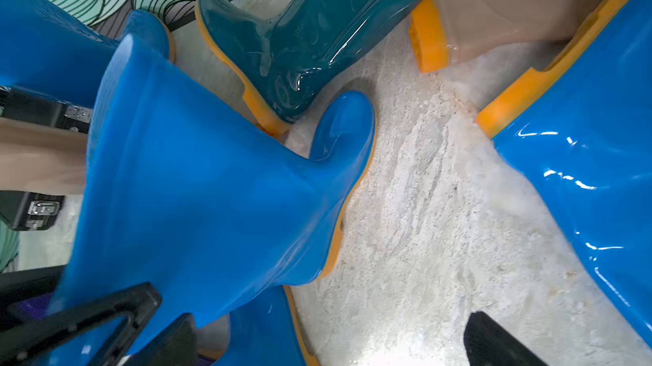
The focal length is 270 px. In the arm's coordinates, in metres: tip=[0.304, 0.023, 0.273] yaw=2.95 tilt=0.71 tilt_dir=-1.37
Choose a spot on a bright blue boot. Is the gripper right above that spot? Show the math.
Bright blue boot: pixel (591, 124)
Spot straight below the gripper: (394, 257)
Offset right in the image ≈ 0.192 m
Offset up in the image ≈ 0.125 m
Image right, in the arm's axes = (cos(yaw), sin(yaw)) = (cos(2.95), sin(2.95)) = (-0.982, 0.190)
Image up, in the arm's axes = (-sin(yaw), cos(yaw)) = (-0.190, -0.982)
Move = offset right × image right + offset up × image up = 0.192 × (-0.982, 0.190) + 0.125 × (-0.190, -0.982) = (-0.212, -0.086) m
New position = tip + move = (0.304, 0.023) + (-0.212, -0.086) = (0.092, -0.063) m
Length of the move = √((-0.212)² + (-0.086)²) = 0.229 m
Lined up (within 0.02 m)? 0.229 ≥ 0.02, so no
